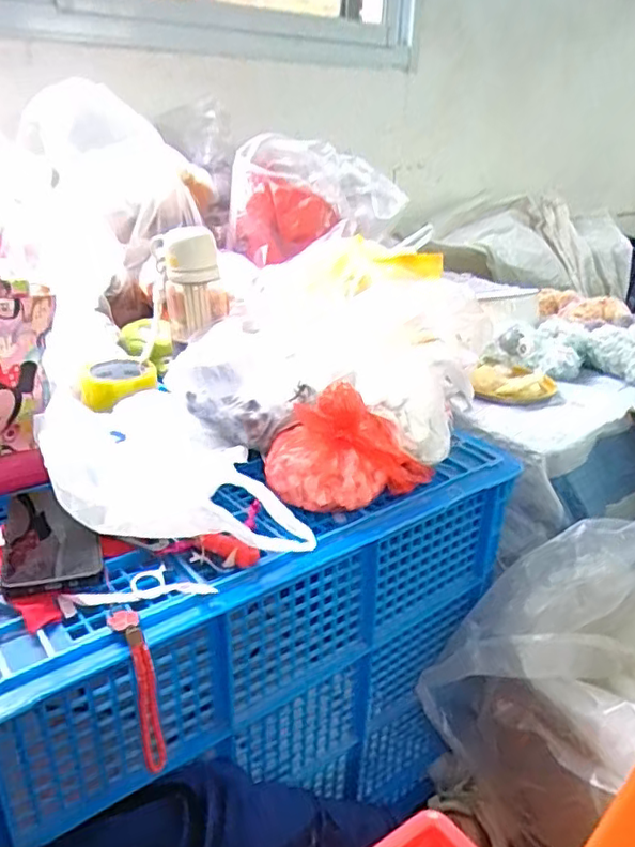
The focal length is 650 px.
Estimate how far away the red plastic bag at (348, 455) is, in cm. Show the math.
Endpoints: (322, 390), (411, 492)
Physical span ≈ 14.0 cm
Span in pixels = √((411 − 322)² + (492 − 390)²) = 135 px
Depth = focal length × physical span ÷ span in pixels = 650 × 14.0 ÷ 135 = 67.4 cm
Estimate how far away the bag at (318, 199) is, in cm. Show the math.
Endpoints: (229, 199), (408, 199)
Physical span ≈ 35.4 cm
Span in pixels = 408 − 229 = 179 px
Depth = focal length × physical span ÷ span in pixels = 650 × 35.4 ÷ 179 = 128.5 cm
